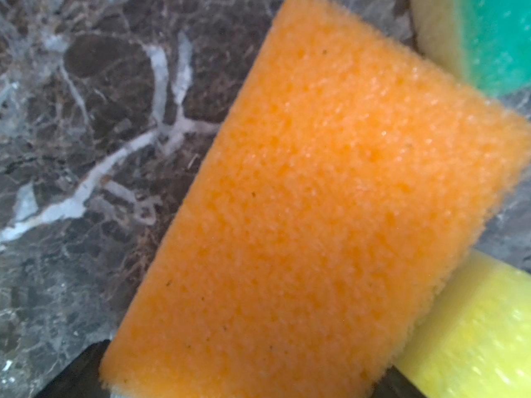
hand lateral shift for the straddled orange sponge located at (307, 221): right: 2.0 cm
